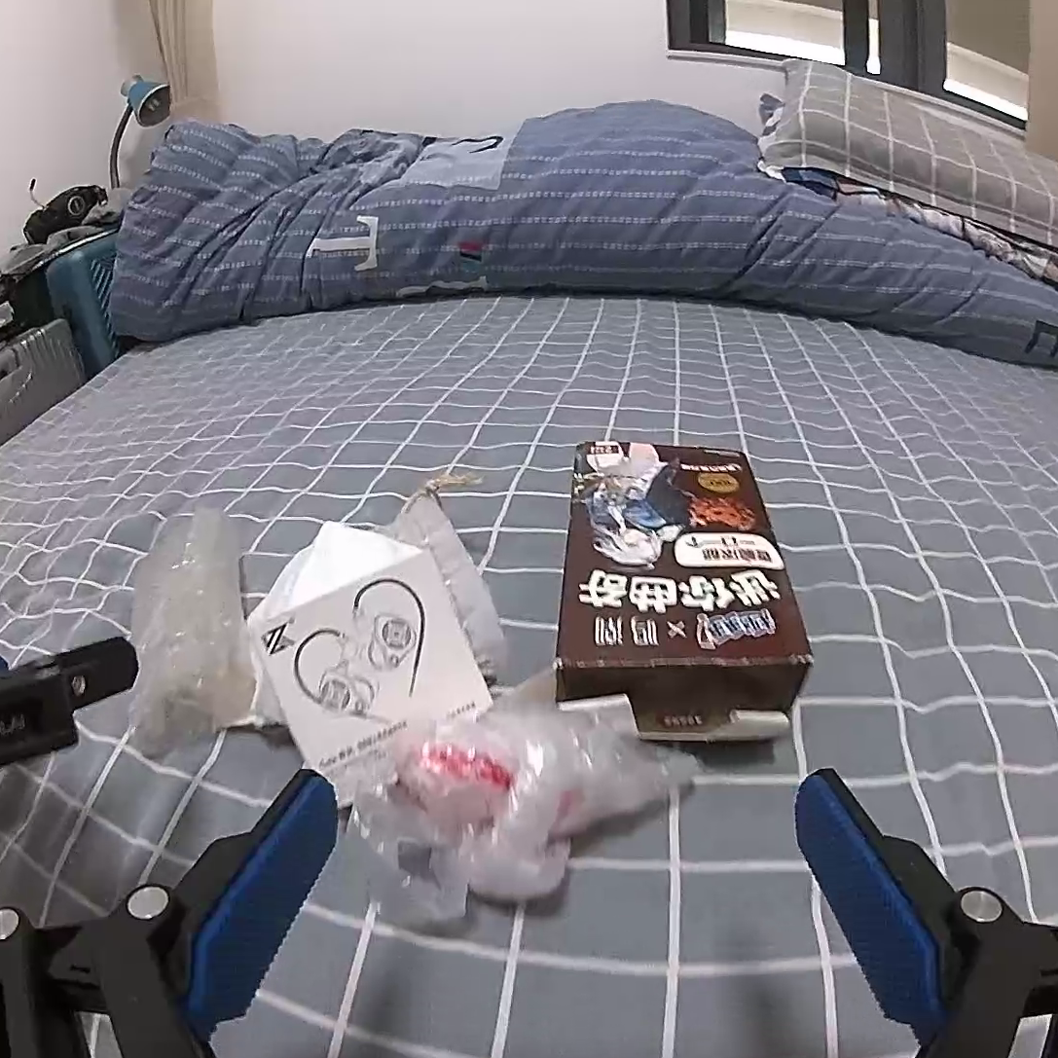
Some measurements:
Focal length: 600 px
the dark brown carton width, estimated: 90 millimeters
the dark brown carton range from camera: 215 millimeters
